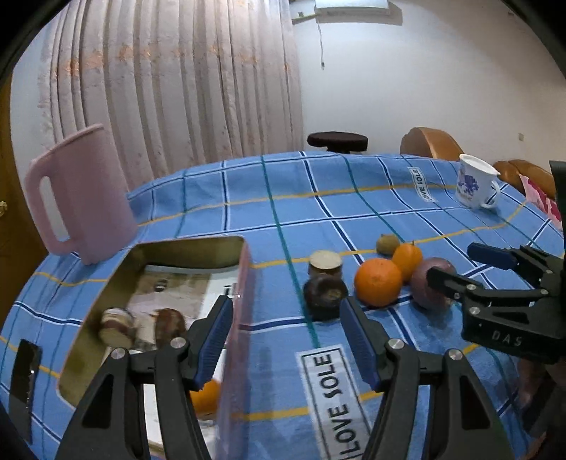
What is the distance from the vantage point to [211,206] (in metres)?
0.357

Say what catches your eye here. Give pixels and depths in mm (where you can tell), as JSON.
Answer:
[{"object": "dark fruit", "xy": [324, 295], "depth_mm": 174}, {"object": "orange", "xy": [205, 393]}, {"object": "dark stool", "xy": [336, 140], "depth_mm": 1832}, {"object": "black phone", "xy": [25, 375]}, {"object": "pink-walled tin tray", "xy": [244, 283], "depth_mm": 171}, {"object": "cut root", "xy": [325, 264], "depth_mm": 198}]

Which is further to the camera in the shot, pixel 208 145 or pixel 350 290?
pixel 208 145

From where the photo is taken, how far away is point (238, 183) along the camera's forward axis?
0.376 meters

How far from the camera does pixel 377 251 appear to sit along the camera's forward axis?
0.246 metres

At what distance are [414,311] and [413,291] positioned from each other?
0.071 feet

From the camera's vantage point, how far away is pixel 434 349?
13.7cm

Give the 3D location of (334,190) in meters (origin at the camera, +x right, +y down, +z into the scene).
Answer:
(0.087, -0.095, 0.373)

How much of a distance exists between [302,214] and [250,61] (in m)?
1.724

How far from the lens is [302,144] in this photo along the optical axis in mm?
2399

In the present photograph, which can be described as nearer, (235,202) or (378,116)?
(235,202)

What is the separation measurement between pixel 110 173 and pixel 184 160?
0.964m

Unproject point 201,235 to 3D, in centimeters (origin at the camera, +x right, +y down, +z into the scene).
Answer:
(-12.3, -1.2, 30.3)

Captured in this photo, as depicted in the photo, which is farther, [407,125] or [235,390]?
[407,125]

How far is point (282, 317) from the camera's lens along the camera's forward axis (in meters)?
0.184

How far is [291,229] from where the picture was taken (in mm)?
296

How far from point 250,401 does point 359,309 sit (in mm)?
105

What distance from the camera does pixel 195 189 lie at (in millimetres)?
369
